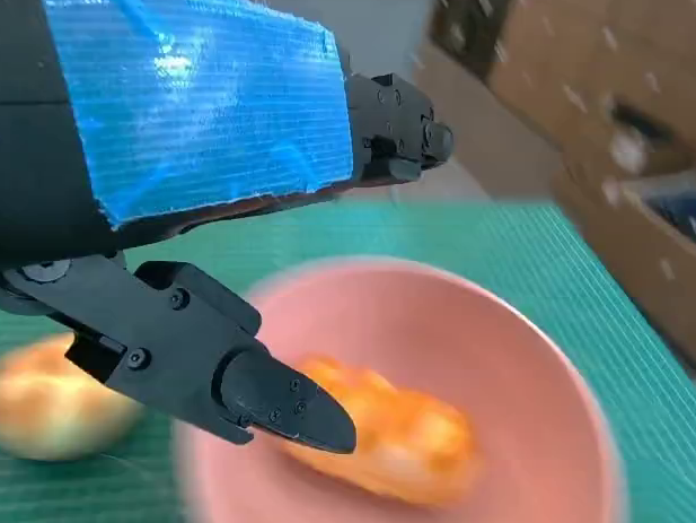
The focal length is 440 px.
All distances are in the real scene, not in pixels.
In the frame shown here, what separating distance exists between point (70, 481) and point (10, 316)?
0.155 metres

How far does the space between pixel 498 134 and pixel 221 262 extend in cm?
205.4

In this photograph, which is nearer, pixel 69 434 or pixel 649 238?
pixel 69 434

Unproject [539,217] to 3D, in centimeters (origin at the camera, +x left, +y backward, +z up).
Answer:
(-22.8, -52.1, 5.2)

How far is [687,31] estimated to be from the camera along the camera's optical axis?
4.944 feet

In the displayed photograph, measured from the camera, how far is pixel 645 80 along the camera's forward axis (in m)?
1.660

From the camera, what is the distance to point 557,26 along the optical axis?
78.94 inches

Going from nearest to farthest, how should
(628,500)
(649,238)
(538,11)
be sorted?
(628,500) < (649,238) < (538,11)

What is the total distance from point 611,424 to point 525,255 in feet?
0.622

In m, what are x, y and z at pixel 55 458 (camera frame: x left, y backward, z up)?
(0.164, -0.247, -0.110)

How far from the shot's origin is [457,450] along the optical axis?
210 millimetres

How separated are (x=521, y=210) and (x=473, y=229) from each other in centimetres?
8.5

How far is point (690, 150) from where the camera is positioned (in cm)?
154.2

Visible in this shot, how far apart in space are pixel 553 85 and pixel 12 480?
236.6 cm

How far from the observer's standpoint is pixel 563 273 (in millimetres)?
449

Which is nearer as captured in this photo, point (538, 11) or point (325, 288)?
point (325, 288)

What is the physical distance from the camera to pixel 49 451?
0.792ft

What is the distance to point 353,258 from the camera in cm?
43.4

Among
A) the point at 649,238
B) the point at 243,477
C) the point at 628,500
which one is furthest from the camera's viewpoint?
the point at 649,238

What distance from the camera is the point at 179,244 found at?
1.384ft

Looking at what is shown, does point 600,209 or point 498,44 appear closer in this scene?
point 600,209

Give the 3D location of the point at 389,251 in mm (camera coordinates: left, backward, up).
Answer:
(-42, -447, 10)

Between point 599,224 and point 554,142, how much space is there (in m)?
0.715
